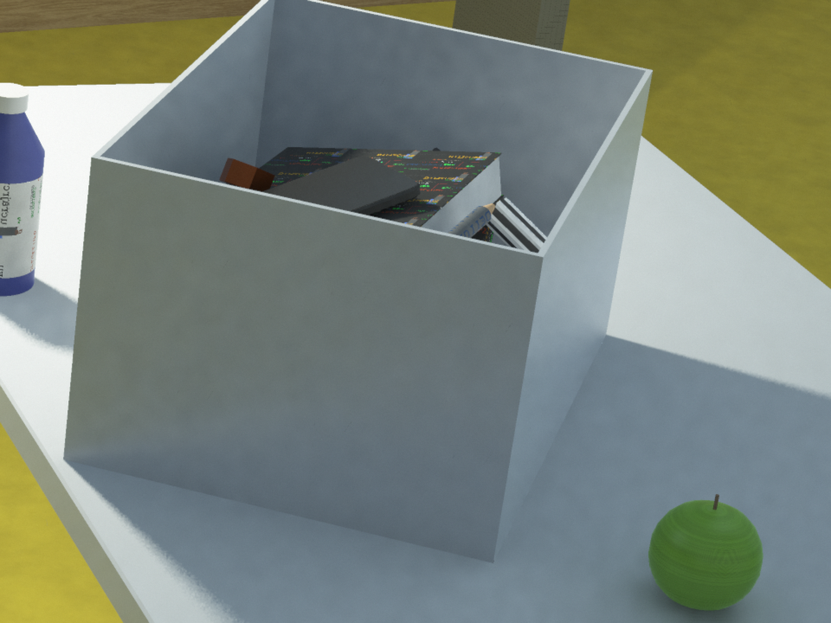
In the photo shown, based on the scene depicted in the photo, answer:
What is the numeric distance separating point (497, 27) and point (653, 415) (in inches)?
107.06

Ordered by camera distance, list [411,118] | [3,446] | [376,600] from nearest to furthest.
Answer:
[376,600] → [411,118] → [3,446]

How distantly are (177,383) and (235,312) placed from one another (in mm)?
69

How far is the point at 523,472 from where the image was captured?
1.922 metres

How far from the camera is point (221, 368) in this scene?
6.138 feet

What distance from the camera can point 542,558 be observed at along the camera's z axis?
1889mm

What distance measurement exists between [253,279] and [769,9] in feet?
13.470

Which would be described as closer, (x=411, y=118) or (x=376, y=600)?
(x=376, y=600)

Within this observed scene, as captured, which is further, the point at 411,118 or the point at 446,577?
the point at 411,118

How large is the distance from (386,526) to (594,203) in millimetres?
275

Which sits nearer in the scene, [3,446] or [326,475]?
[326,475]

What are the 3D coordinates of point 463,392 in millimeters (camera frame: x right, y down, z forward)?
(31, 52, 1834)

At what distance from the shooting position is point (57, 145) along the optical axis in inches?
96.10

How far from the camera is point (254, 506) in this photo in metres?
1.902

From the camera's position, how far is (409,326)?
1.826 metres

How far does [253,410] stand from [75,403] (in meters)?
0.124

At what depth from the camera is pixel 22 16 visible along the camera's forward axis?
16.711ft

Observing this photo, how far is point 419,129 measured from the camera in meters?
2.203

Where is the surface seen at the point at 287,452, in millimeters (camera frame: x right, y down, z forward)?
(-84, 93, 1882)

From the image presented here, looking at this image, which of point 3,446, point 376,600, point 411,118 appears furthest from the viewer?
point 3,446

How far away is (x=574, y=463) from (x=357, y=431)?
0.724 feet

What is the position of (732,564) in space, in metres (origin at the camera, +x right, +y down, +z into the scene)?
(0.202, 0.161, 1.818)

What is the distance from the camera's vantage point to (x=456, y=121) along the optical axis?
2.193 m
